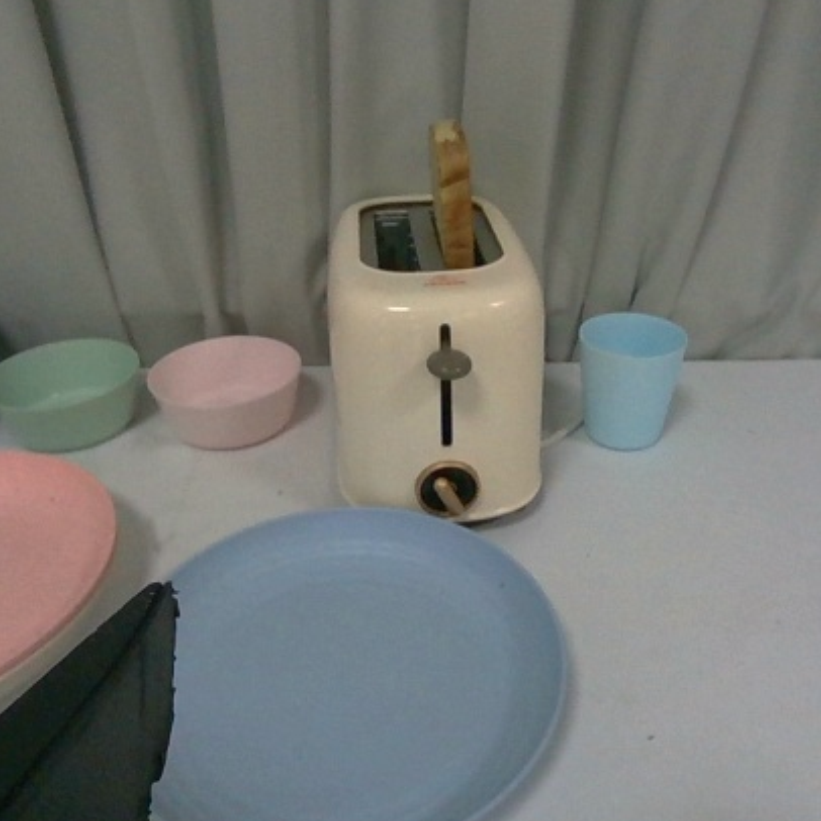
1. If the wrist turned the camera toward the light blue cup, would it be turning right or left?
right
2. If you had to point to where the light blue cup isn't, would you point right or left of centre?
left
